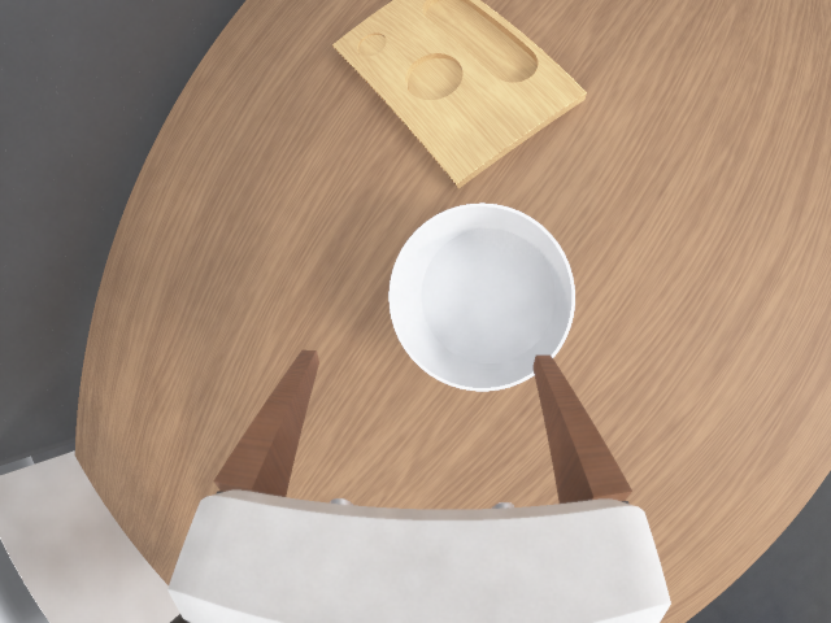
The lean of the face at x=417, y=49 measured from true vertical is 89 degrees.
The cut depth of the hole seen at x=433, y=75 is 0.8 cm.
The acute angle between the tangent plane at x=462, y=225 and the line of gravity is 6 degrees.
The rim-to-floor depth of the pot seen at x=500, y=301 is 5.5 cm.
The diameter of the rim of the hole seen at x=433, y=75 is 4.9 cm.
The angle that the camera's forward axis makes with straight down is 16 degrees.
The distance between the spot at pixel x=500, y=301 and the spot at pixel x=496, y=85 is 17.1 cm.
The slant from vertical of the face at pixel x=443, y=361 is 5 degrees.
